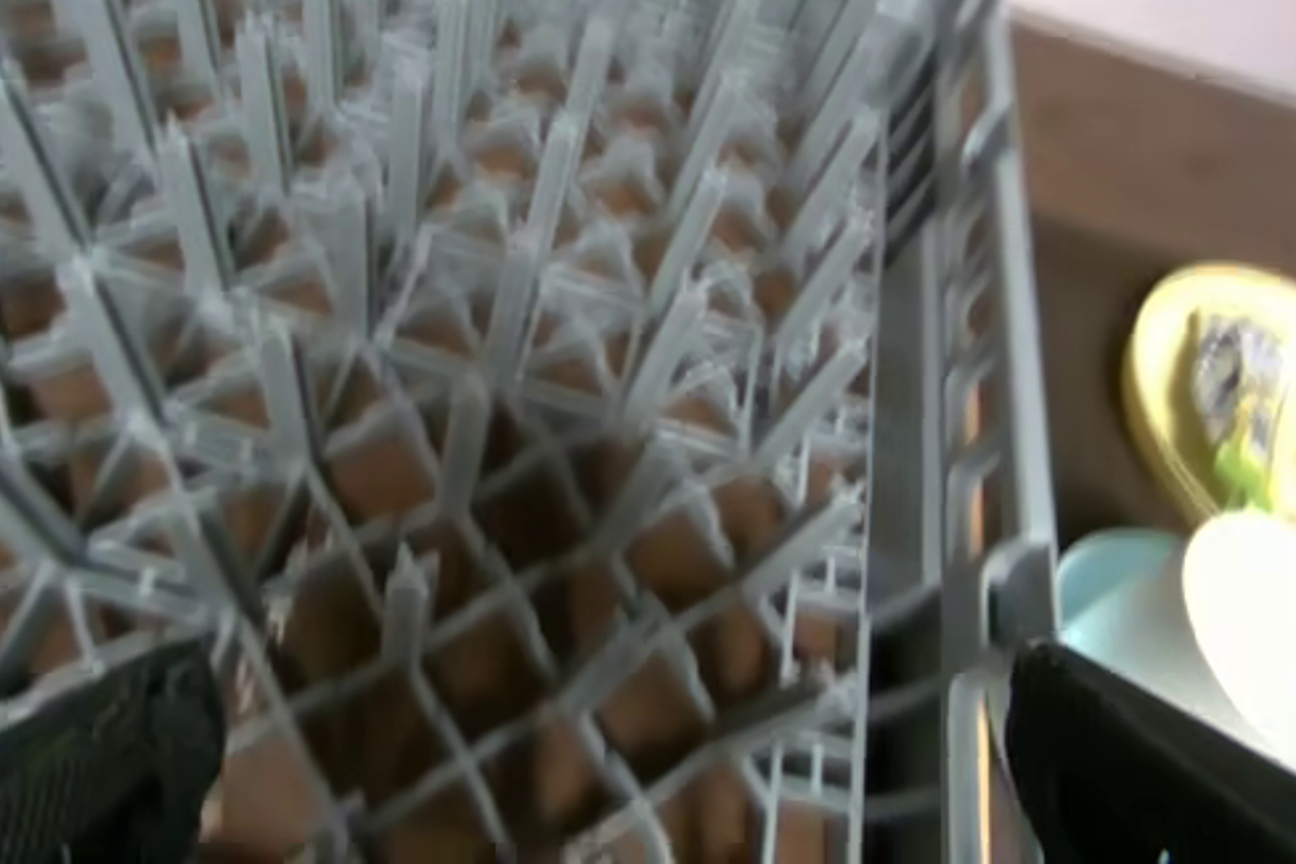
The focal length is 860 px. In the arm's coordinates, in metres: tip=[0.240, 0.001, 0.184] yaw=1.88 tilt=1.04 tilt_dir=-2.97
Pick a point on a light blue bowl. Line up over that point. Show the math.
Light blue bowl: at (1106, 571)
Where the gripper would land: (451, 844)
Gap right in the image ≈ 0.218 m
Gap up in the image ≈ 0.088 m
Image right, in the arm's axes = (cos(yaw), sin(yaw)) = (cos(1.88), sin(1.88)) = (-0.304, 0.953)
Image up, in the arm's axes = (-sin(yaw), cos(yaw)) = (-0.953, -0.304)
Move = gap right · image right + gap up · image up = 0.218 · (-0.304, 0.953) + 0.088 · (-0.953, -0.304) = (-0.150, 0.181) m
Goal = tip + move = (0.240, 0.001) + (-0.150, 0.181) = (0.090, 0.182) m
Distance to move = √((-0.150)² + 0.181²) = 0.235 m
Lined up to begin with (within 0.02 m)? 0.235 ≥ 0.02, so no
